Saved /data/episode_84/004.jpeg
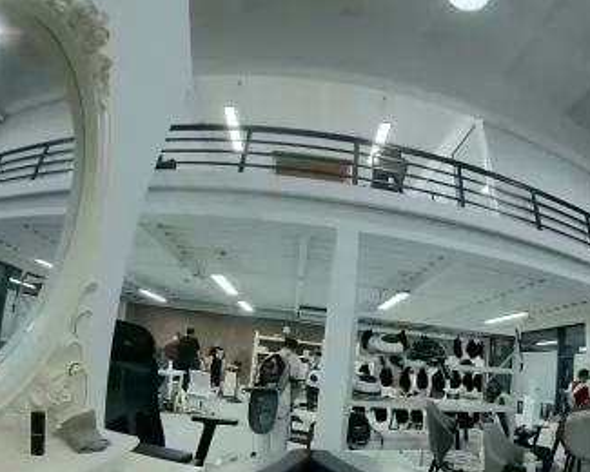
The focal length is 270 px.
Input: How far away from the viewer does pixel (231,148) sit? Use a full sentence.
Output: Along the camera's viewing axis, pixel (231,148) is 3.21 m out.
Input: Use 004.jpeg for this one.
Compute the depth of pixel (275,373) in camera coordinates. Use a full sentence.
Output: Pixel (275,373) is at a depth of 2.15 m.
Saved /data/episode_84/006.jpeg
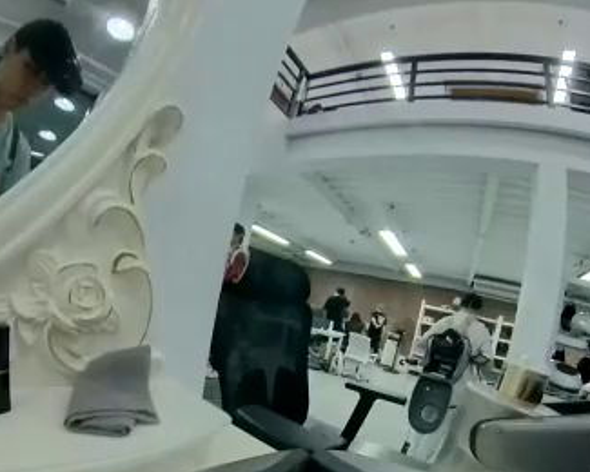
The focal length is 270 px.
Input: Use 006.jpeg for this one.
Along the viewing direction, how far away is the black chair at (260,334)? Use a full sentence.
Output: In camera coordinates, the black chair at (260,334) has a depth of 0.88 m.
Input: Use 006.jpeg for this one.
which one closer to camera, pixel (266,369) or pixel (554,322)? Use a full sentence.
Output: The nearer to the camera, of pixel (266,369) and pixel (554,322), is pixel (266,369).
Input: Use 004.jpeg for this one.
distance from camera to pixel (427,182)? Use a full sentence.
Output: The camera sees pixel (427,182) at a depth of 3.10 m.
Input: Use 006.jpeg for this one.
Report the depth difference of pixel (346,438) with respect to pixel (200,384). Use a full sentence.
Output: Along the optical axis, pixel (346,438) is offset behind pixel (200,384) by 0.43 m.
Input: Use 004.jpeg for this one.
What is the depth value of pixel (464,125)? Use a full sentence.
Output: Pixel (464,125) is at a depth of 4.12 m.
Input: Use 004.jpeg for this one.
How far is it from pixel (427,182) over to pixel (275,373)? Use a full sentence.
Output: The real-world distance between pixel (427,182) and pixel (275,373) is approximately 2.67 m.
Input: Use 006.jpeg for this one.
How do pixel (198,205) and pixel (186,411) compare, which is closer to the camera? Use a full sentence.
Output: Of the two, pixel (198,205) and pixel (186,411), the one nearest the camera is pixel (186,411).
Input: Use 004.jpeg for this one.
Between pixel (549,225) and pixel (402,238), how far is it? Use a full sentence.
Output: A straight line from pixel (402,238) to pixel (549,225) would be 2.31 m long.
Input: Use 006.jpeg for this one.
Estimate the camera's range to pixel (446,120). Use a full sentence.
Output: In camera coordinates, pixel (446,120) has a depth of 2.01 m.
